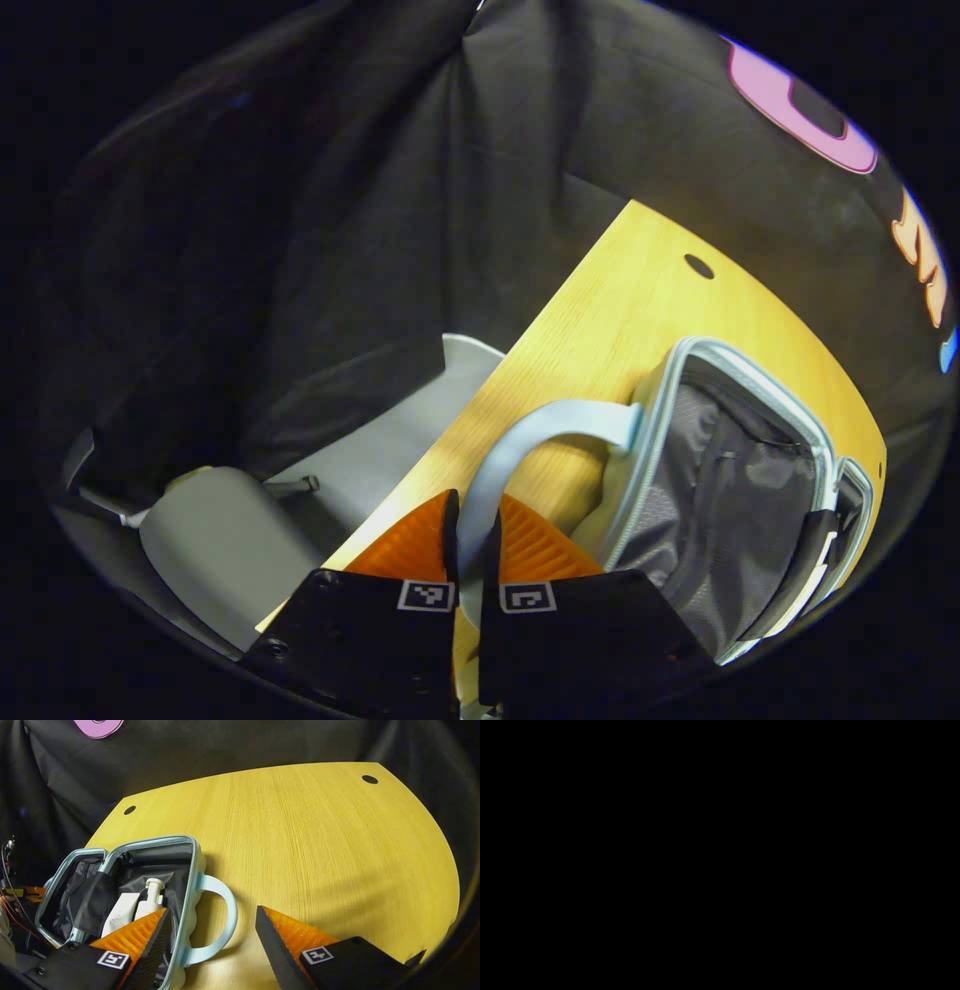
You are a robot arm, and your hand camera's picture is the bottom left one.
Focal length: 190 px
(1) Work out how far the point at [167, 814] is from the camera's viewpoint.
Solution: Depth: 50.2 cm.
(2) Looking from the camera, how much further away is the point at [236, 788] than the point at [153, 866]?
Solution: I'd say 16.8 cm.
(3) distance camera the table near [301, 843]
Solution: The camera is 35.1 cm from the table near [301, 843].
(4) Estimate depth: the point at [259, 958].
Solution: About 22.9 cm from the camera.
(5) Measure how far the point at [236, 788] and the table near [301, 843] are from each other.
Solution: Approximately 29.6 cm.
(6) Is the point at [318, 935] or the point at [219, 755] the nearer one?
Solution: The point at [318, 935], I think.
